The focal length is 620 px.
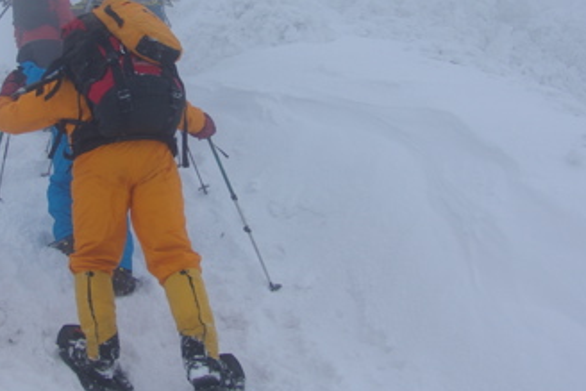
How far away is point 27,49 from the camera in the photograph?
23.4 ft

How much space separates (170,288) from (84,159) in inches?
46.8

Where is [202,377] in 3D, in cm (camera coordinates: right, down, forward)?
(-64, 119, 428)

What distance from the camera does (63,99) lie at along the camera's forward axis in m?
4.65

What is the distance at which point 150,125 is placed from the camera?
4611mm

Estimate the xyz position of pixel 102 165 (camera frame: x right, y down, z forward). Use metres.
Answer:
(-1.47, -0.22, 4.58)

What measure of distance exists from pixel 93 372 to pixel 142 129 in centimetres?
176

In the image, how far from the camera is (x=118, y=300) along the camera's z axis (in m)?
5.43

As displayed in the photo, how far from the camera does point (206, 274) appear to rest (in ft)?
19.7

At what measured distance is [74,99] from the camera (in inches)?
184

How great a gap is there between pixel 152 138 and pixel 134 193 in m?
0.45

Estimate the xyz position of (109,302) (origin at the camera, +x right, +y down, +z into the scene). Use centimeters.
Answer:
(-136, 78, 449)

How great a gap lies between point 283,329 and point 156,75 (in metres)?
2.39

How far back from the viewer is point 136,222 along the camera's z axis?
4669mm

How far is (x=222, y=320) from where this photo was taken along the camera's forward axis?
549 cm

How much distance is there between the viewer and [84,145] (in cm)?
459
